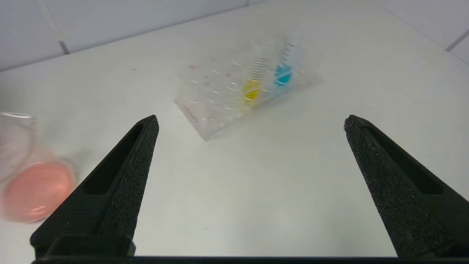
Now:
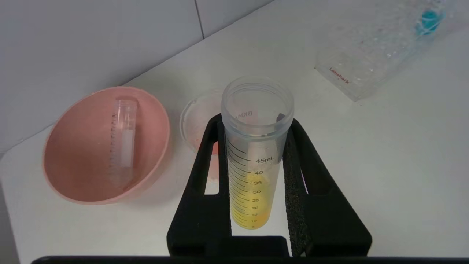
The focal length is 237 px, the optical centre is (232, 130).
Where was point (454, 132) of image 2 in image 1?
[287, 179]
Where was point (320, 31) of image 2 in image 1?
[191, 67]
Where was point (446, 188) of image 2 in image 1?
[267, 235]
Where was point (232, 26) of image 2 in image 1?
[101, 48]
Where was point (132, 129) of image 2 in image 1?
out of view
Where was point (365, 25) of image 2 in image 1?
[234, 69]
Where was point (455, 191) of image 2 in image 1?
[275, 238]
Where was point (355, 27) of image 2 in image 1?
[225, 69]
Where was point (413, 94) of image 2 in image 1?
[261, 139]
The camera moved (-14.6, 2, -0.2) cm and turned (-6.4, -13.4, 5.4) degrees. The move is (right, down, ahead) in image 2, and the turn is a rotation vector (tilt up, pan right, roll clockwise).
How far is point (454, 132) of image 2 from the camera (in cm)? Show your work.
In image 1: (287, 179)
Lens distortion: small
Corrected for the turn = (287, 179) rotated by (6.4, 13.4, -5.4) degrees = (352, 146)
Disparity in x = 352 - 454 = -102 px
Pixels from centre = 352 - 232 = 120 px
Depth = (focal length × move right - pixels from centre × move ahead) / disparity = (237 × (-14.6) - 120 × (-0.2)) / (-102) = (-3460.2 - (-24)) / (-102) = -3436.2 / (-102) = 33.7 cm
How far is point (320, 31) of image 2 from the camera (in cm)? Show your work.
In image 1: (191, 67)
Lens distortion: small
Corrected for the turn = (191, 67) rotated by (6.4, 13.4, -5.4) degrees = (239, 41)
Disparity in x = 239 - 320 = -81 px
Pixels from centre = 239 - 232 = 7 px
Depth = (focal length × move right - pixels from centre × move ahead) / disparity = (237 × (-14.6) - 7 × (-0.2)) / (-81) = (-3460.2 - (-1.4)) / (-81) = -3458.8 / (-81) = 42.7 cm
